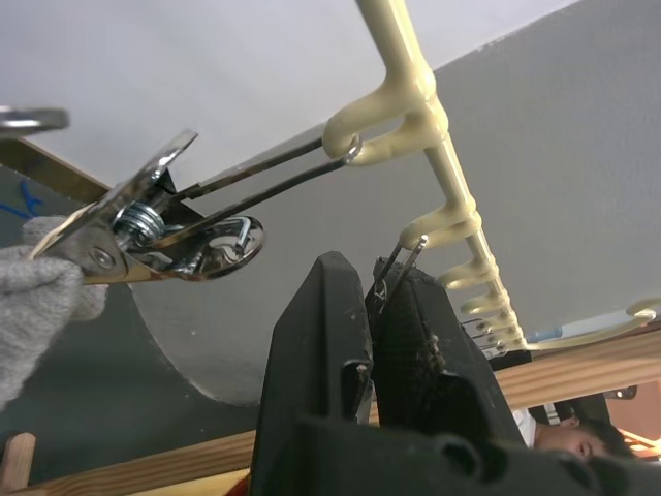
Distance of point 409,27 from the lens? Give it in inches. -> 3.4 inches
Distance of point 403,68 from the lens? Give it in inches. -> 3.5 inches
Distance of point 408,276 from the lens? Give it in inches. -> 3.4 inches
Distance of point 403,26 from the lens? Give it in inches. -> 3.4 inches
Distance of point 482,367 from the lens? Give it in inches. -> 2.7 inches
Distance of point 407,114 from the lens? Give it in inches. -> 3.7 inches
